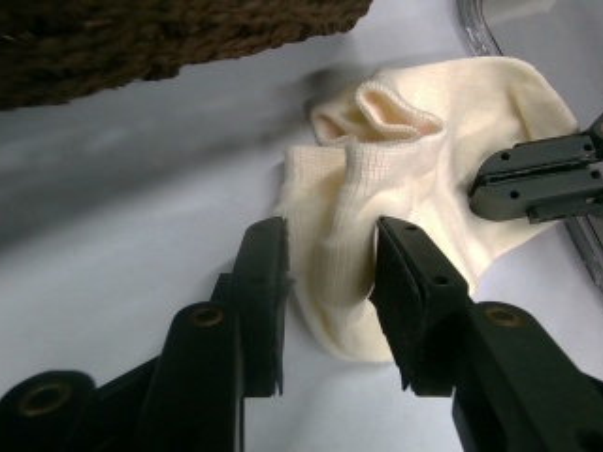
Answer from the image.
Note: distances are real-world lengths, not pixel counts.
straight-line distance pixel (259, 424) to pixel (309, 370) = 0.8 inches
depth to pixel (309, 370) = 4.6 inches
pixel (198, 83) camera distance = 4.7 inches
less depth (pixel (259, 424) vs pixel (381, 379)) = Pixel (259, 424)
